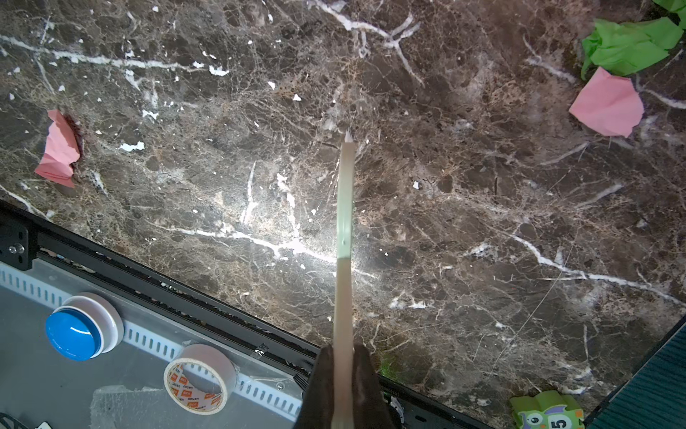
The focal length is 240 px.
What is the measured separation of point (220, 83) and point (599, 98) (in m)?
0.352

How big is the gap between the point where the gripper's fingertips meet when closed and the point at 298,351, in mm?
263

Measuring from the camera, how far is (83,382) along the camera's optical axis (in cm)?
38.5

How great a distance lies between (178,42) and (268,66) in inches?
3.81

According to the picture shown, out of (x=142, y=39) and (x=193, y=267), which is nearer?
(x=142, y=39)

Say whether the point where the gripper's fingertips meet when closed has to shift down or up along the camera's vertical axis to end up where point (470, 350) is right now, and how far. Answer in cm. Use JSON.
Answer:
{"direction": "down", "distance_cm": 9.6}

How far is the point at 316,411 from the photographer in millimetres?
64

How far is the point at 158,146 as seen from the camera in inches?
10.86

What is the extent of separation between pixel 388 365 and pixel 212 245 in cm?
26.7

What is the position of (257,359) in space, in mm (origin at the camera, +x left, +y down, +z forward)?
(115, 178, 337)

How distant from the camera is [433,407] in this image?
1.022ft

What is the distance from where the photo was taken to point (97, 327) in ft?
1.038

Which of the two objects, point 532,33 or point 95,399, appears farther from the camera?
point 95,399

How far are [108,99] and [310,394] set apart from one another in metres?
0.364

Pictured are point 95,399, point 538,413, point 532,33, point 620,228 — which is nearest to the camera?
point 532,33

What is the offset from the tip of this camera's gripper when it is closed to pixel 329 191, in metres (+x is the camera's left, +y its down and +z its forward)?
(0.011, -0.083, 0.172)

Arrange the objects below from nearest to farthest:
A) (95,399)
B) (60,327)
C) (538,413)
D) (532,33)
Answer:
(532,33) < (538,413) < (60,327) < (95,399)

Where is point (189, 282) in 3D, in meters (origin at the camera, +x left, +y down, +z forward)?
(0.200, 0.074, 0.319)

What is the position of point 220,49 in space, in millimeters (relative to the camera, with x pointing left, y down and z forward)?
(120, -164, 243)

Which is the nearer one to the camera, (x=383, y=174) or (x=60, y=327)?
(x=383, y=174)

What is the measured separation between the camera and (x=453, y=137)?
0.239 m

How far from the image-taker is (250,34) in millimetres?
237

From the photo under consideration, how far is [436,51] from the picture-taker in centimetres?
22.2

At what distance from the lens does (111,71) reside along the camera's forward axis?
261 mm

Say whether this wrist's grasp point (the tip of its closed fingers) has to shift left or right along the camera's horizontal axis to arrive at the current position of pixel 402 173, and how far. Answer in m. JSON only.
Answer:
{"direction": "right", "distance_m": 0.067}

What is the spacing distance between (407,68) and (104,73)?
32.3 cm

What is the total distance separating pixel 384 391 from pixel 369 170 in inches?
10.46
